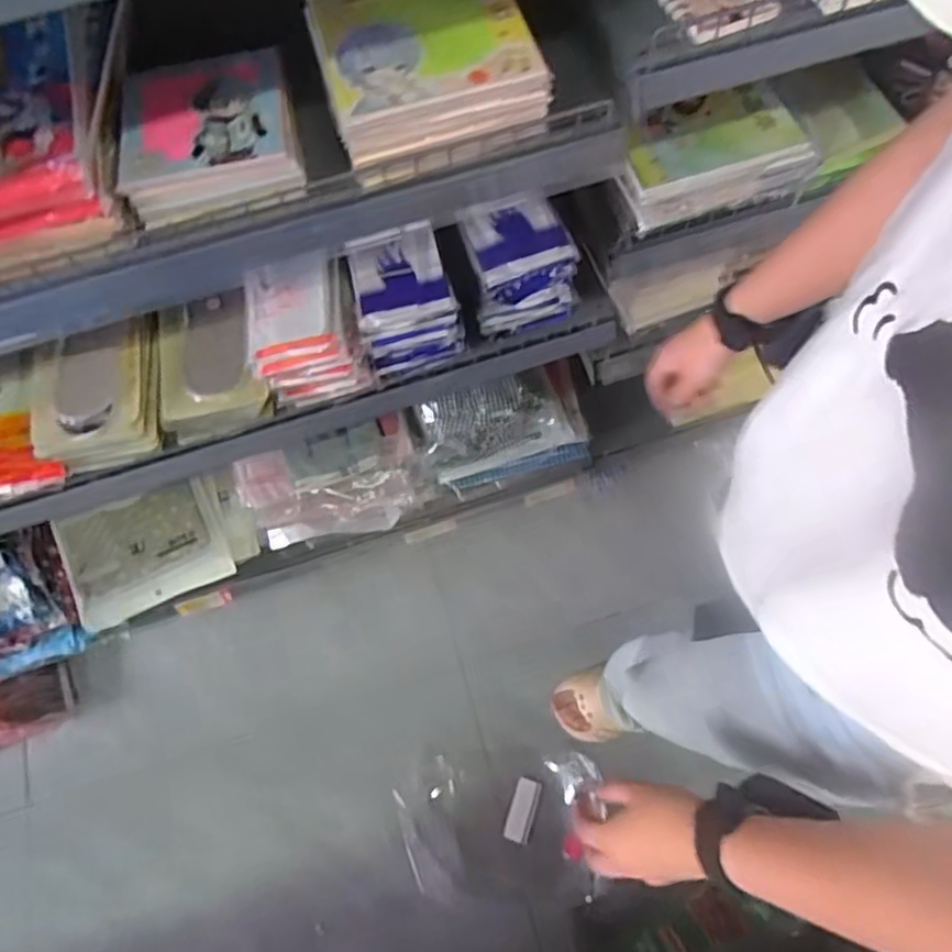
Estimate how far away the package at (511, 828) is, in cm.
121.0
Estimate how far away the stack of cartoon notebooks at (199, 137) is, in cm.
63.1
